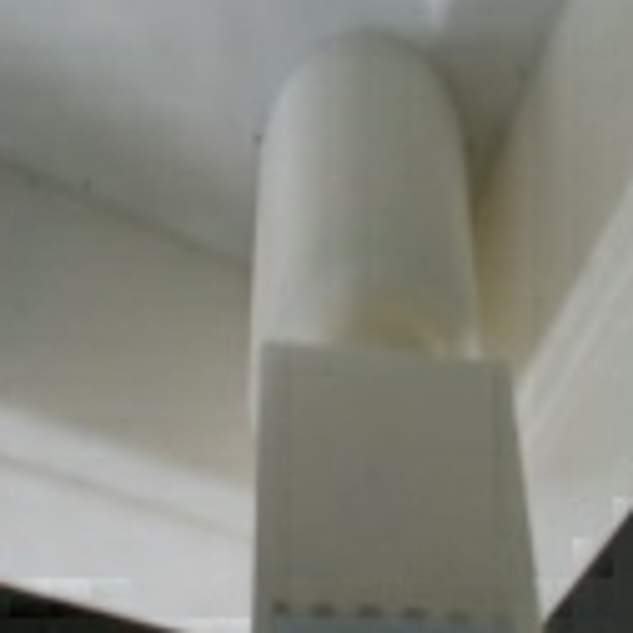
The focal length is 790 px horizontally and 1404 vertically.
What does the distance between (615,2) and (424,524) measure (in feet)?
0.154

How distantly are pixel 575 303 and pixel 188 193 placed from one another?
6.2 cm

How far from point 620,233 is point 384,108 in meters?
0.033

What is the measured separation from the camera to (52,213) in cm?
12.6

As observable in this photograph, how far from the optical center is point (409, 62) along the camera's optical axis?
115 mm

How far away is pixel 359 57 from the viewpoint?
114 millimetres

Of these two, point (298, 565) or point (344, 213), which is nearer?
point (298, 565)

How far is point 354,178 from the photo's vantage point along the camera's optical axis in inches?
4.16

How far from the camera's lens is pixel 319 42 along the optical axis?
11.6 cm

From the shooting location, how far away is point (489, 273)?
0.122 meters

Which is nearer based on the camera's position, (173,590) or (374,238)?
(374,238)

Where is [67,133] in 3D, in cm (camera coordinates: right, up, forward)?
(-3.9, 1.6, 12.4)

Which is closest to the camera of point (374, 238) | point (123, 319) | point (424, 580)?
point (424, 580)

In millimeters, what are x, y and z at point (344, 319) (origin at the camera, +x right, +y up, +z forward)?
(3, 0, 100)

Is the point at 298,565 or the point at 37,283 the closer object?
the point at 298,565

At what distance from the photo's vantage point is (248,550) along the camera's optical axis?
12.9cm

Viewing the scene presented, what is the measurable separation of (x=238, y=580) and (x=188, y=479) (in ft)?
0.061

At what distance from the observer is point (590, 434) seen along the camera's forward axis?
11.5 cm

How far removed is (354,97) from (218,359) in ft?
0.113

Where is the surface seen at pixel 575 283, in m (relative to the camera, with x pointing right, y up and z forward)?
(0.033, 0.002, 0.100)

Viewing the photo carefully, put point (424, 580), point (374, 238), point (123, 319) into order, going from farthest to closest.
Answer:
point (123, 319), point (374, 238), point (424, 580)

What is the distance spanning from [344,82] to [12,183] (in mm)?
53

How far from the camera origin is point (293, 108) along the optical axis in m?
0.116
